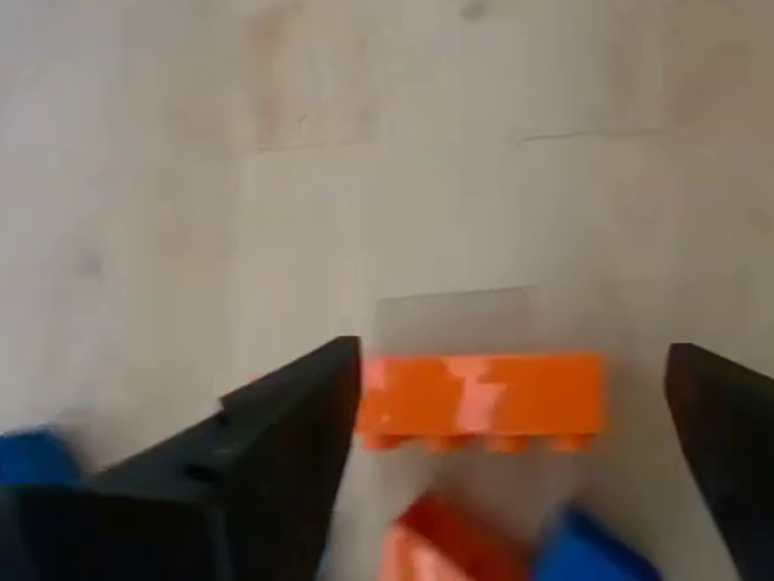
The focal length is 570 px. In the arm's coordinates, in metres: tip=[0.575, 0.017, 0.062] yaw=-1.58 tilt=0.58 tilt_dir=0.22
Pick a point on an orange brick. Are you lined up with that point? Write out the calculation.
Orange brick: pixel (480, 394)
Where the gripper would land: (529, 375)
Offset right in the image: about -0.012 m
Offset up in the image: about -0.004 m
Image right, in the arm's axes = (cos(yaw), sin(yaw)) = (cos(-1.58), sin(-1.58)) = (-0.009, -1.000)
Image up, in the arm's axes = (-sin(yaw), cos(yaw)) = (1.000, -0.009)
Move = offset right * image right + offset up * image up = -0.012 * (-0.009, -1.000) + (-0.004) * (1.000, -0.009) = (-0.004, 0.012) m
New position = tip + move = (0.575, 0.017) + (-0.004, 0.012) = (0.571, 0.029) m
Distance to move = sqrt((-0.004)^2 + 0.012^2) = 0.013 m
Lined up (within 0.02 m)? 0.013 < 0.02, so yes
